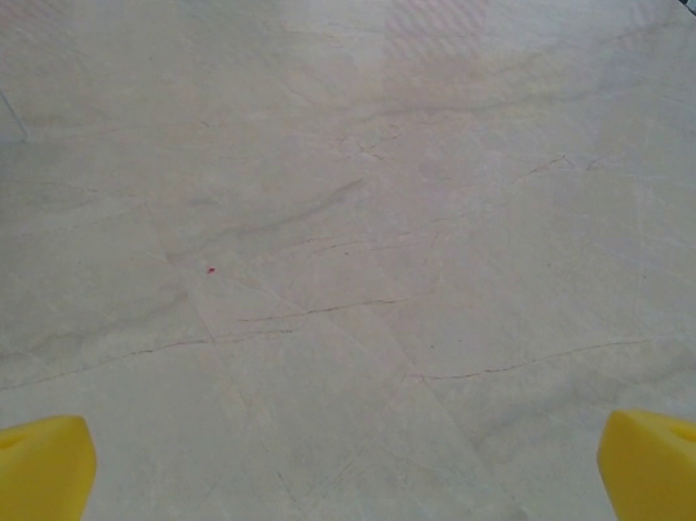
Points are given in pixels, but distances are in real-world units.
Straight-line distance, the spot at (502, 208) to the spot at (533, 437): 10 centimetres.
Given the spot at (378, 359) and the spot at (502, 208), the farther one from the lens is the spot at (502, 208).
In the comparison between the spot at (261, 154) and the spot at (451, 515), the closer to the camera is the spot at (451, 515).
